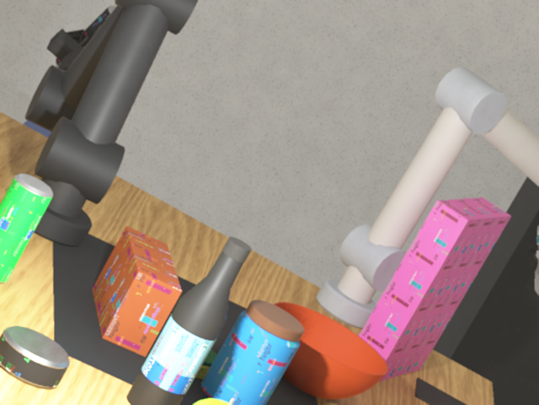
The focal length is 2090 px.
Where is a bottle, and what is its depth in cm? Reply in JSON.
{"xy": [189, 332], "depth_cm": 243.2}
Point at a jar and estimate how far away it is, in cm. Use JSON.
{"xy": [253, 355], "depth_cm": 258.1}
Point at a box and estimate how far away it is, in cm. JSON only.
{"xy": [136, 291], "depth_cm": 260.7}
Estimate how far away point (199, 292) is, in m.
2.43
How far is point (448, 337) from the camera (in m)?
5.30
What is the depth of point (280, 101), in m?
6.13
